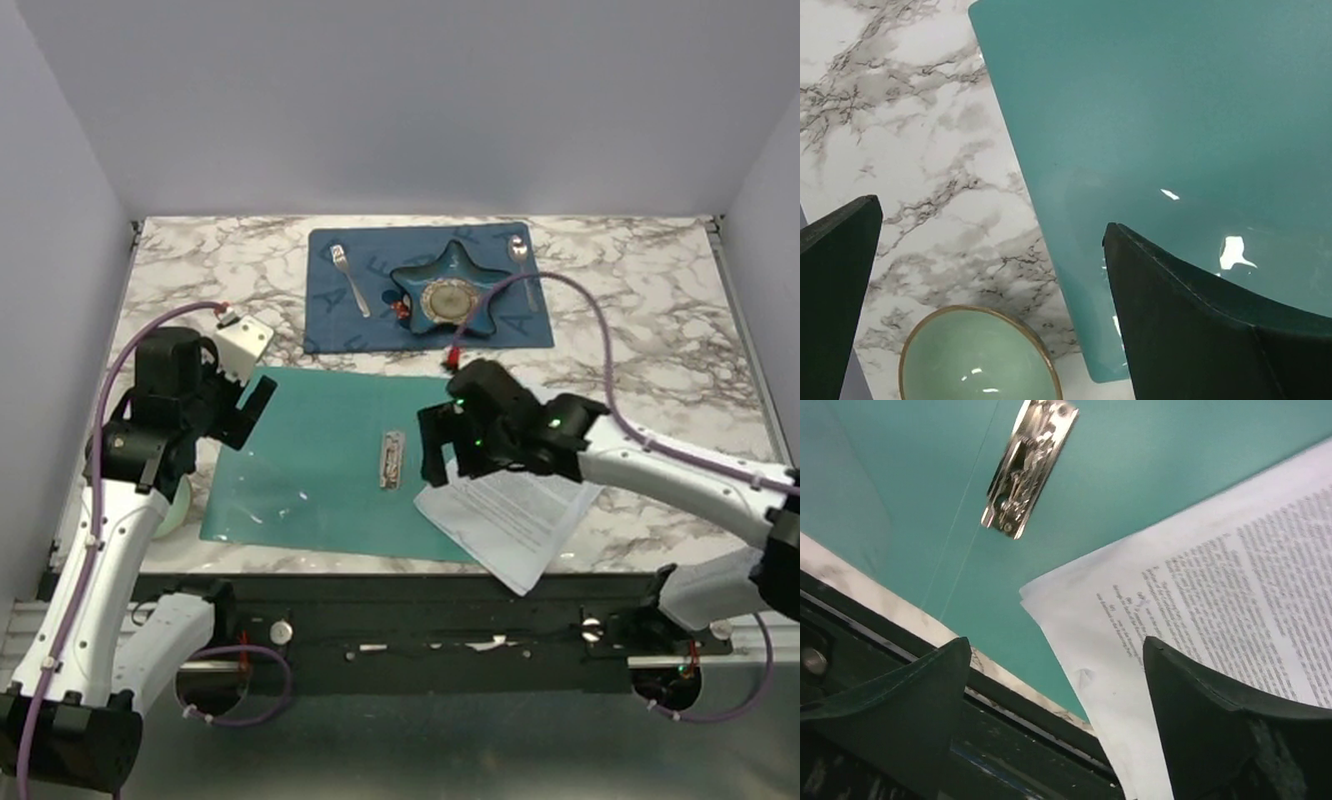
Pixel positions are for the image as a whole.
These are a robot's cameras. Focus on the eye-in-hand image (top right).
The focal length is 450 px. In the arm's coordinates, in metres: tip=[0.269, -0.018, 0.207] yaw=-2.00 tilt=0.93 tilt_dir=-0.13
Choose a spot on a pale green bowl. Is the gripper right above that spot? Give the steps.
Pale green bowl: pixel (977, 382)
Where the gripper would land: (1092, 200)
Gap right in the picture ~ -0.086 m
Gap up in the picture ~ -0.141 m
Picture right, in the arm's axes = (cos(yaw), sin(yaw)) = (cos(-2.00), sin(-2.00)) = (-0.416, -0.909)
Picture up, in the arm's axes = (-sin(yaw), cos(yaw)) = (0.909, -0.416)
Move = gap right * picture right + gap up * picture up = -0.086 * (-0.416, -0.909) + (-0.141) * (0.909, -0.416) = (-0.092, 0.137) m
Target = tip + move = (0.269, -0.018) + (-0.092, 0.137) = (0.177, 0.119) m
Distance to move = sqrt((-0.092)**2 + 0.137**2) = 0.165 m
Lined up (within 0.02 m)? 0.165 >= 0.02, so no
